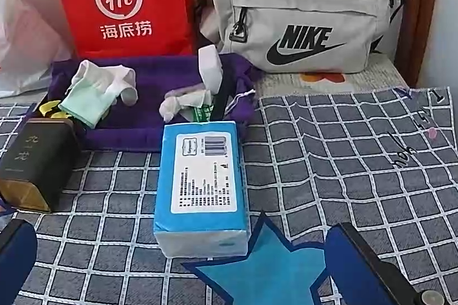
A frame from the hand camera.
Question: Any idea how wide the blue box is? (Unit: cm)
Answer: 8.8 cm

Question: how far away is the blue star at (x=268, y=287) from the camera in this shot
(Unit: cm)
Answer: 30.0 cm

Question: Which is the far one, the blue box or the purple fabric tray?
Answer: The purple fabric tray

Question: I'd like to know the distance between the blue star at (x=268, y=287) and the purple fabric tray at (x=157, y=79). (Unit: cm)
Answer: 40.8 cm

